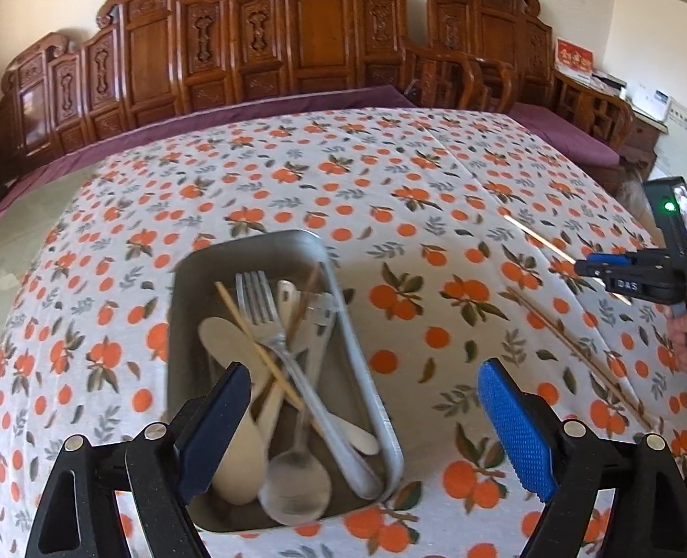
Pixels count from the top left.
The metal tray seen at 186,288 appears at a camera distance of 238 mm.
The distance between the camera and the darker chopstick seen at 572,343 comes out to 238 mm.
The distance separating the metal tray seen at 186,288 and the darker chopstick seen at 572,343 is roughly 341 mm.
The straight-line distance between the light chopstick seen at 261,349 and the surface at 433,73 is 1032 mm.
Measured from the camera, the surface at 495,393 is 96 mm away.
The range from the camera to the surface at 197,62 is 960 mm.
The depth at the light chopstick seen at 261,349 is 221 mm.
